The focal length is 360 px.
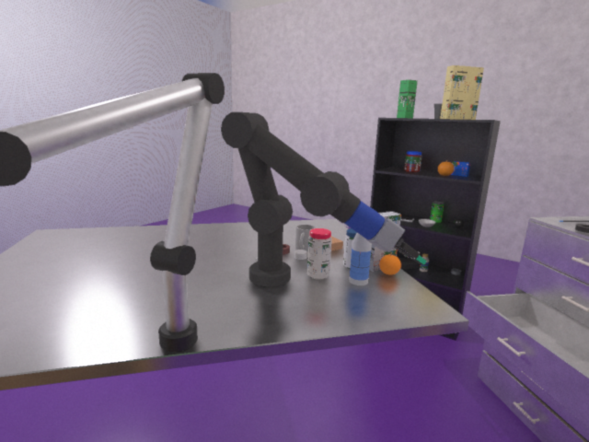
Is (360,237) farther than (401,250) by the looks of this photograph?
Yes

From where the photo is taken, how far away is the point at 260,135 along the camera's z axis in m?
0.840

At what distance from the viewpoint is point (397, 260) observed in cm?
100.8

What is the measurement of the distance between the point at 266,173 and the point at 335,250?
1.440 feet

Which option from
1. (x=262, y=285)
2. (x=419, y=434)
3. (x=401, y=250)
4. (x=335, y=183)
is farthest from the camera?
(x=419, y=434)

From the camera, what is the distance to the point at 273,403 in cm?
155.2

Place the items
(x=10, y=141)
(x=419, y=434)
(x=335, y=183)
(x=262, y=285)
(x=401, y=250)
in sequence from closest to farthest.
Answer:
(x=10, y=141) → (x=335, y=183) → (x=401, y=250) → (x=262, y=285) → (x=419, y=434)

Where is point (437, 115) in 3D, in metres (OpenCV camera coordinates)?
(0.786, -0.579, 1.959)

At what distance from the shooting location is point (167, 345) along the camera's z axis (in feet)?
2.138

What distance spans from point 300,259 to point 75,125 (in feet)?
2.566

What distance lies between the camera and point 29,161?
0.372 m

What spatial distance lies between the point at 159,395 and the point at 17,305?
0.971 meters

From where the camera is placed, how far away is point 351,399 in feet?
5.223

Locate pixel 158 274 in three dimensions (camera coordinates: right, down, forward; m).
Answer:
(-0.373, 0.148, 0.979)

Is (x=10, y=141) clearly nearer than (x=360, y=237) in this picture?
Yes

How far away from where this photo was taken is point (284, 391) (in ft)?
5.324

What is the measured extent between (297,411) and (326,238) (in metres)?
0.954

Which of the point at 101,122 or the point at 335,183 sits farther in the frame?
the point at 335,183

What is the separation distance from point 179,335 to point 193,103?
0.416 meters

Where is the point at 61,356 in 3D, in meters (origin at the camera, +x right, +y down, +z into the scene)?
(-0.416, 0.242, 0.636)

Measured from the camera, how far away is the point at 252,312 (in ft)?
2.632

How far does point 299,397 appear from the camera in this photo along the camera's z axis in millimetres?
1593

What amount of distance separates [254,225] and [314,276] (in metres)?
0.224
